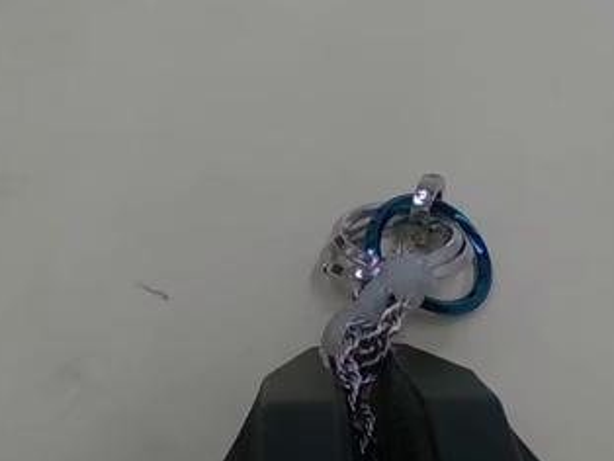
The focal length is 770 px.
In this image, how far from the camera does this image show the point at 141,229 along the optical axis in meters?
0.116

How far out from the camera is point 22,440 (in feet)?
0.302

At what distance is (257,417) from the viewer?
8.1 cm

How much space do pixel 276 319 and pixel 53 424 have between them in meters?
0.032

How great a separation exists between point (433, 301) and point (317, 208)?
0.080 ft

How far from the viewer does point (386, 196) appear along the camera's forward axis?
0.395 feet

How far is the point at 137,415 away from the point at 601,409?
6.0 centimetres

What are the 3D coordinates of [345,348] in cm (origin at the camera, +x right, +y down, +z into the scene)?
(0.5, 1.6, 10.1)

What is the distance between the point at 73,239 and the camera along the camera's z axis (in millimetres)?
114

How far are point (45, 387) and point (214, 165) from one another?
0.045 meters

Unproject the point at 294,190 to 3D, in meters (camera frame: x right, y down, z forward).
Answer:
(-0.002, -0.006, 0.121)

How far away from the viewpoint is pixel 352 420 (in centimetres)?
9.6

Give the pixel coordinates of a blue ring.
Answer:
[483, 264]

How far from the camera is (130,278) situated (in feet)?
0.358

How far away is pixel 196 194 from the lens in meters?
0.120
